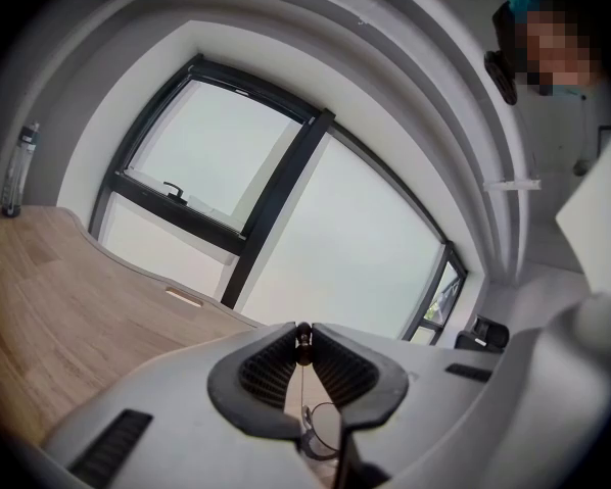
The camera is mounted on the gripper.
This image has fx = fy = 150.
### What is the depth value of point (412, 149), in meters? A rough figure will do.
0.70 m

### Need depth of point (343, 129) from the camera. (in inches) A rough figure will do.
33 in

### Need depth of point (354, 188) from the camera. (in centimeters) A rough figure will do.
95 cm

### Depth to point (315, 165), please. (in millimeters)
853 mm

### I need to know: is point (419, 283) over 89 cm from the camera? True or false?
True

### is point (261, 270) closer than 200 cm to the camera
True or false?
True

